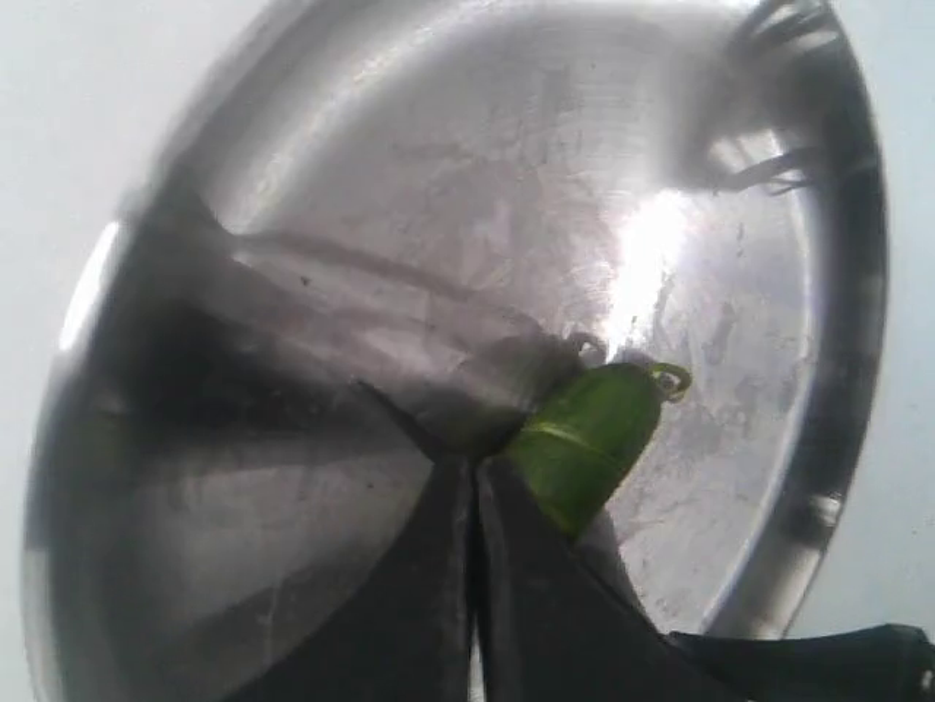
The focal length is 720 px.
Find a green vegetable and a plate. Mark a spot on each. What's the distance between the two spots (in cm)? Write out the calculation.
Green vegetable: pixel (588, 433), depth ≈ 16.4 cm
Plate: pixel (440, 176), depth ≈ 14.9 cm
Gap across the image ≈ 6.5 cm
Depth gap = 16.4 − 14.9 = 1.5 cm
Straight-line distance = √(gap across the image² + depth gap²) = √(6.5² + 1.5²) = 6.7 cm
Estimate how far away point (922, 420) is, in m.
0.324
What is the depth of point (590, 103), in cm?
17.2
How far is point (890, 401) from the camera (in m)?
0.300
